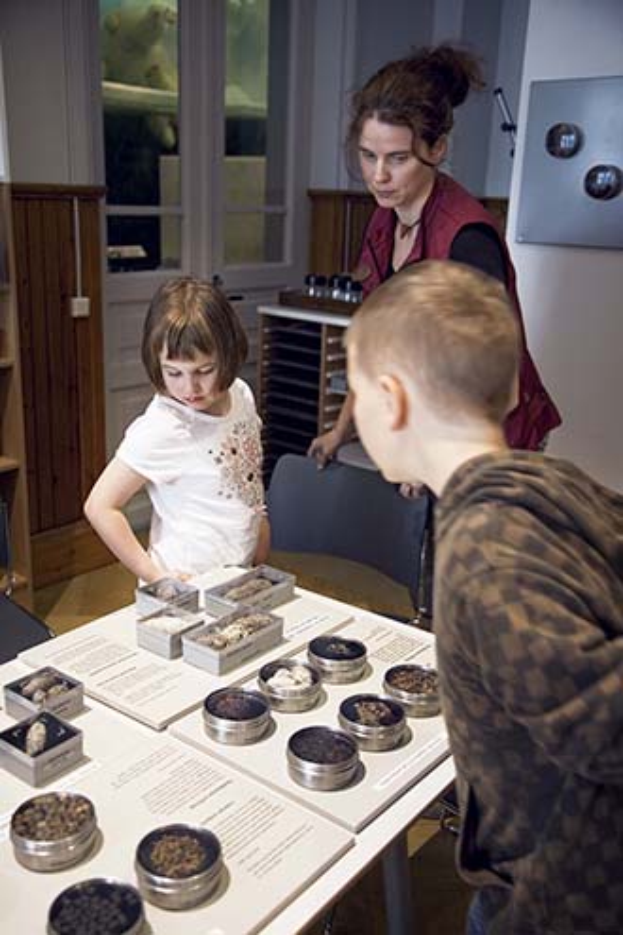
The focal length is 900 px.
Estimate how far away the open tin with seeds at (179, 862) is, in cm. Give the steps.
Edges: (134, 867), (225, 867)
Real size: about 8.3 cm
Size in the image = 225 - 134 = 91 px
Distance from the camera = focal length * real size / size in the image = 900 * 8.3 / 91 = 82.1 cm
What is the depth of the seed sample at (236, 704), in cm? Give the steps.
Edges: (203, 705), (268, 705)
Real size: about 7.8 cm
Size in the image = 268 - 203 = 65 px
Distance from the camera = focal length * real size / size in the image = 900 * 7.8 / 65 = 108.0 cm
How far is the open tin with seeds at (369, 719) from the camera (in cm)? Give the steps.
Edges: (339, 722), (407, 722)
Real size: about 8.1 cm
Size in the image = 407 - 339 = 68 px
Distance from the camera = focal length * real size / size in the image = 900 * 8.1 / 68 = 107.2 cm
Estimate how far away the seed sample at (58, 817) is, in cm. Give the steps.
Edges: (11, 818), (96, 818)
Real size: about 8.3 cm
Size in the image = 96 - 11 = 85 px
Distance from the camera = focal length * real size / size in the image = 900 * 8.3 / 85 = 87.9 cm
